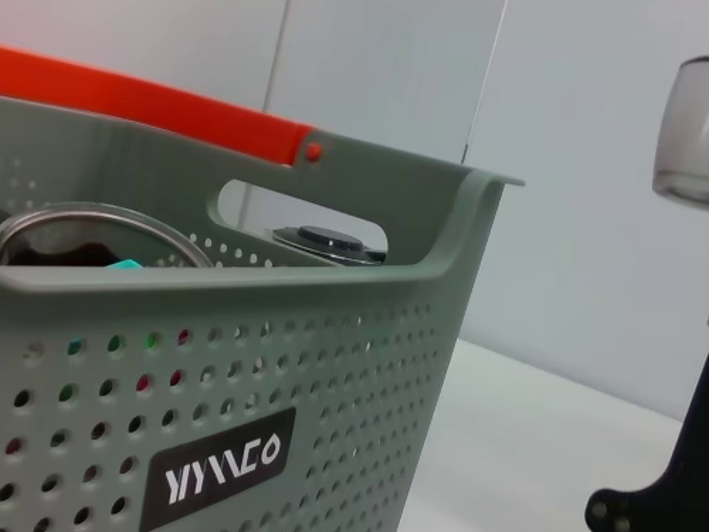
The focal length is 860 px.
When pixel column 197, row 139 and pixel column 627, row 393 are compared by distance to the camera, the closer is pixel column 197, row 139.
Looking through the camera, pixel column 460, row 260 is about 330 mm away.
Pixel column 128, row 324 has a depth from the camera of 189 mm.
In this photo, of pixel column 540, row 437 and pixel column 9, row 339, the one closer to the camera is pixel column 9, row 339.
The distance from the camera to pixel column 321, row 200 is 438 mm.
